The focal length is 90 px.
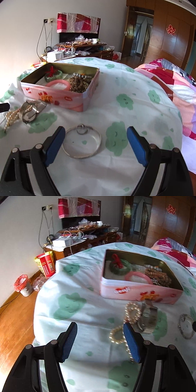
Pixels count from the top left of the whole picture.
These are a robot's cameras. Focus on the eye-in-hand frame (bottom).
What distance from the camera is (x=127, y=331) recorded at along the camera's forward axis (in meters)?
0.095

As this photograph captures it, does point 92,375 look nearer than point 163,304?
Yes

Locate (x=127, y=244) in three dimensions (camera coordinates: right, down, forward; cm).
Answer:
(15.0, -25.7, 40.8)

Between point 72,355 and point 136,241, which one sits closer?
point 72,355

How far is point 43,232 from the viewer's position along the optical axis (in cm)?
92.1

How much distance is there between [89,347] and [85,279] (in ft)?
0.489

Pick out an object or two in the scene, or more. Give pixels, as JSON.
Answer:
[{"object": "pearl bracelets", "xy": [132, 313]}]

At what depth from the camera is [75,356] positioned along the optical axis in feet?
0.341

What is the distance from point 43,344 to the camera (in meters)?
0.116

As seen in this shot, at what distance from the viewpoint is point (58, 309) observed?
15.4cm

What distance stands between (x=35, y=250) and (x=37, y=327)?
52.11 inches

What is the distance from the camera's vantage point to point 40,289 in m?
0.215

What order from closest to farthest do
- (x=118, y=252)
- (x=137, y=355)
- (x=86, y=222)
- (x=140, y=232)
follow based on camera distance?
(x=137, y=355) → (x=118, y=252) → (x=86, y=222) → (x=140, y=232)

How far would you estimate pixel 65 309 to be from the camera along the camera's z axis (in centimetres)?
15.2

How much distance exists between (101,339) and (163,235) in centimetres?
320.3

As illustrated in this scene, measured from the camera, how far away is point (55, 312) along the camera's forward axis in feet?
0.492

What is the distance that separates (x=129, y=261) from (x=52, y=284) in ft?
0.777

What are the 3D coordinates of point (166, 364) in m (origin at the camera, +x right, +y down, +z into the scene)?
(0.055, 0.055, 0.041)
